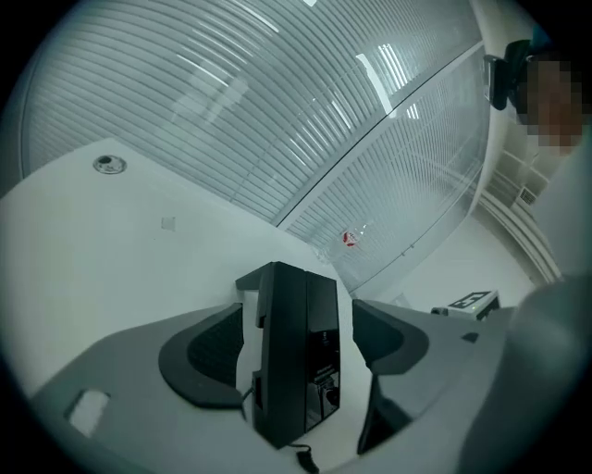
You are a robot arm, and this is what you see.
The picture puts the spot at (358, 190) at a depth of 491 mm.
The spot at (294, 117) appears at a camera distance of 277 mm.
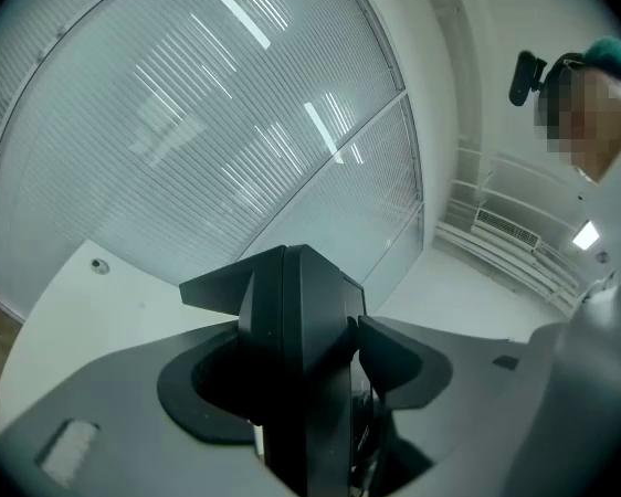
The picture puts the spot at (381, 272) at a depth of 1697 mm.
The spot at (453, 299) appears at a camera distance of 1989 mm.
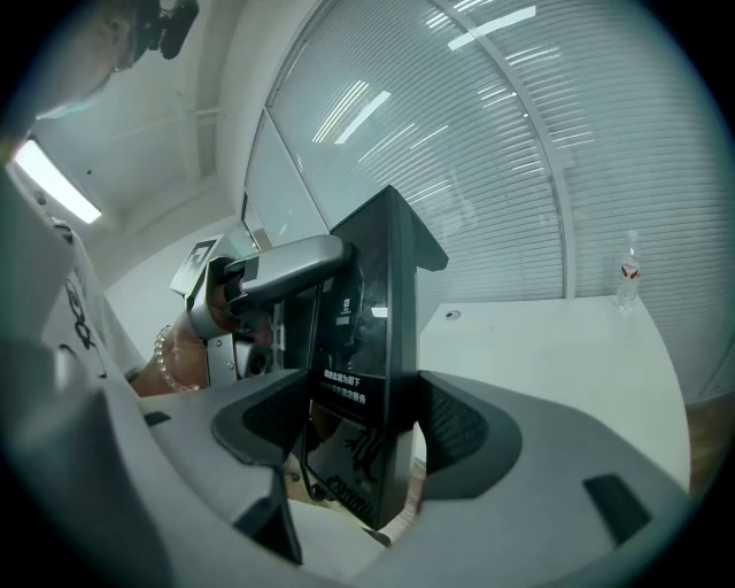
The picture puts the spot at (402, 376) at a depth of 94 mm.
The spot at (272, 283) appears at a camera distance of 106 mm.
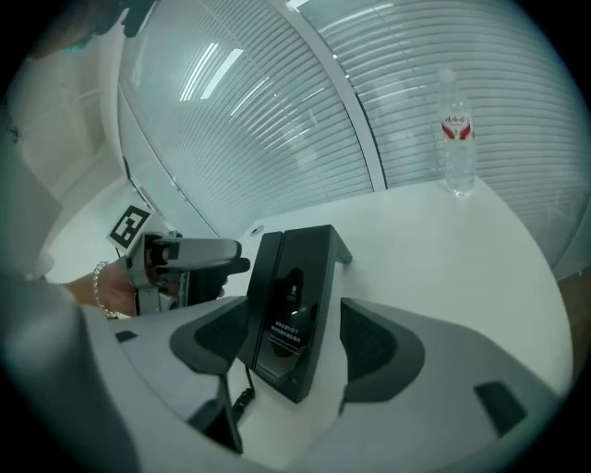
The picture puts the spot at (405, 225) at a depth of 229 mm.
The spot at (318, 198) appears at a camera distance of 487 mm.
